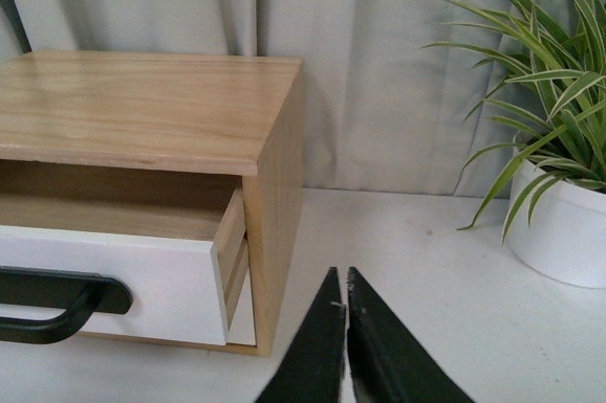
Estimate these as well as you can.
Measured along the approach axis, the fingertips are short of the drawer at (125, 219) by two hundred sixteen millimetres.
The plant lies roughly two hundred forty-four millimetres from the fingertips.
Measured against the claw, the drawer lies left.
